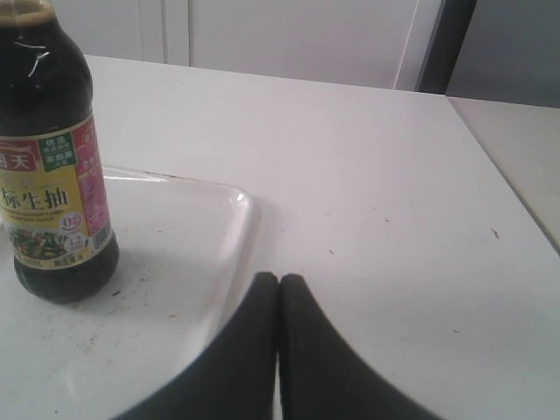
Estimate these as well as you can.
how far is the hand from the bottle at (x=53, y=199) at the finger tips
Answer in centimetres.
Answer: 19 cm
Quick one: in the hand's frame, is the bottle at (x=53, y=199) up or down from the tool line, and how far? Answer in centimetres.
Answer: down 2 cm
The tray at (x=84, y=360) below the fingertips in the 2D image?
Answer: yes
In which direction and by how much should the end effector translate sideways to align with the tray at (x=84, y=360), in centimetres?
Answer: left 12 cm
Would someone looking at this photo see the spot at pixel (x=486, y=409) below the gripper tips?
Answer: yes
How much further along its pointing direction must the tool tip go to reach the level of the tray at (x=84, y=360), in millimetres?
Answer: 116 mm
